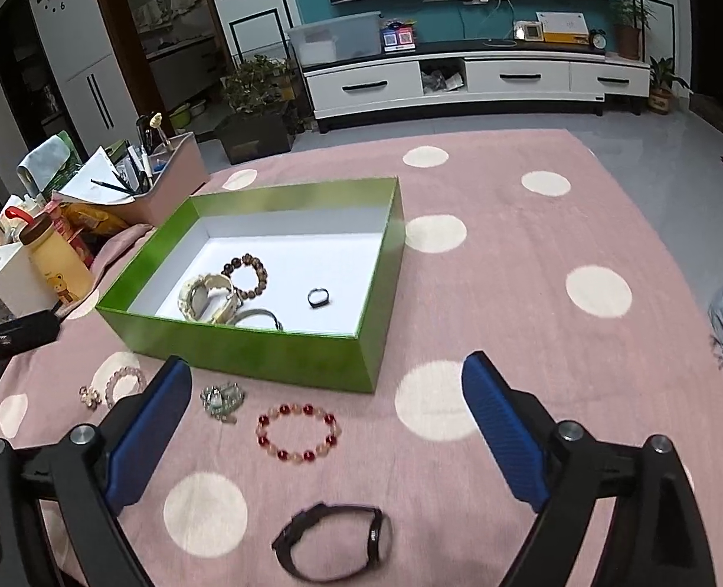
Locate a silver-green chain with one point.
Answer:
[222, 399]

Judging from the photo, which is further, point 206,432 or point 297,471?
point 206,432

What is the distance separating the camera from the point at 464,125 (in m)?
1.69

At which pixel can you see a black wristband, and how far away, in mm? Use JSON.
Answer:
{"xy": [334, 541], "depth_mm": 198}

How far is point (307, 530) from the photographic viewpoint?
0.21 metres

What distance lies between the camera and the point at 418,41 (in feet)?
5.63

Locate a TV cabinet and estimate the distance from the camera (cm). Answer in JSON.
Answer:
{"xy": [475, 81], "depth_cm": 158.5}

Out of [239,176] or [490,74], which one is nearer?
[239,176]

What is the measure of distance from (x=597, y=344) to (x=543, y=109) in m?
1.94

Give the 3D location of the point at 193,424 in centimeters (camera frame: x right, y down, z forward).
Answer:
(-14.1, 11.7, 27.6)

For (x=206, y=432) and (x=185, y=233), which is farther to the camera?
(x=185, y=233)

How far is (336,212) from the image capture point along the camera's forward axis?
1.330 feet

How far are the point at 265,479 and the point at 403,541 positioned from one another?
4.28 inches

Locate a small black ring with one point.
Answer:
(317,295)

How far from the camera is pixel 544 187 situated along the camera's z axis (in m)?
0.43

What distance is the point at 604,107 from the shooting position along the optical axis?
1.68 meters

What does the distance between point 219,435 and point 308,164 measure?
0.46 metres

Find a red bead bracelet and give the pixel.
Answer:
(298,433)

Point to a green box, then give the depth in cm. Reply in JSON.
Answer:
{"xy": [239, 353], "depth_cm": 27.1}

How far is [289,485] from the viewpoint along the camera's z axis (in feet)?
0.76

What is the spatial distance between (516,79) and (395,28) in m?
0.69

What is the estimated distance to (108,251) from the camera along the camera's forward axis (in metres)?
0.49

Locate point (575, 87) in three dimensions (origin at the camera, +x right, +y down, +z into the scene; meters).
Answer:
(1.211, -1.075, 1.495)
